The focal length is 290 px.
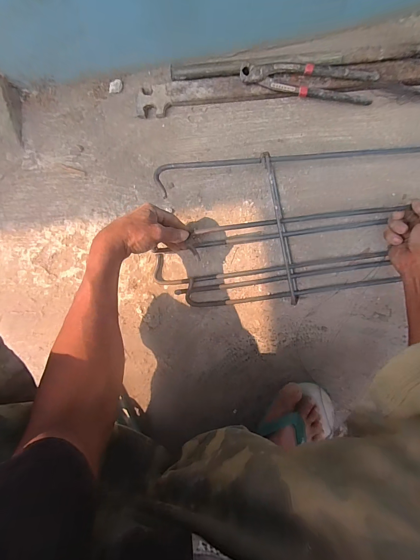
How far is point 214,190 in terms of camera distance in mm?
534

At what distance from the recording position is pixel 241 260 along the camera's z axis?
0.542 metres

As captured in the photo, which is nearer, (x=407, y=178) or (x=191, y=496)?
(x=191, y=496)

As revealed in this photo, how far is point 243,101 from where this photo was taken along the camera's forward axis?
513 millimetres

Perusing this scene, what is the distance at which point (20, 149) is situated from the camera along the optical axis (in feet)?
1.723

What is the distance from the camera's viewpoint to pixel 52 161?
1.744ft

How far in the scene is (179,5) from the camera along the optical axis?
67.0cm

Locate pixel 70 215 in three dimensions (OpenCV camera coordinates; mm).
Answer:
(-260, -121, 540)

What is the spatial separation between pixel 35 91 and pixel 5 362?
0.484 metres

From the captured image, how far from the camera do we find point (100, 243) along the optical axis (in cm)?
36.9

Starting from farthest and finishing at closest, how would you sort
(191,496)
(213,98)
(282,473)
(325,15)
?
1. (325,15)
2. (213,98)
3. (191,496)
4. (282,473)

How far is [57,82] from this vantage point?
0.519 m

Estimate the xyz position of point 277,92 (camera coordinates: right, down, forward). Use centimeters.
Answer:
(11.4, -31.9, 49.2)

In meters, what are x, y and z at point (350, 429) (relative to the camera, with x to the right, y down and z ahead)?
(0.142, 0.152, 0.294)

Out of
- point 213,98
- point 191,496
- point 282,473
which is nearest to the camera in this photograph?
point 282,473

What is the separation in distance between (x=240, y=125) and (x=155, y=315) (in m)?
0.381

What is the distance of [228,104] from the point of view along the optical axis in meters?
0.518

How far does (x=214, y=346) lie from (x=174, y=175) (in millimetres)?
328

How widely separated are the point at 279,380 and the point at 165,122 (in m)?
0.515

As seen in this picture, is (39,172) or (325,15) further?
(325,15)

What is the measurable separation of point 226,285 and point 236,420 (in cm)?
25.1

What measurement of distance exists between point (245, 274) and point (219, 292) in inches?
2.34
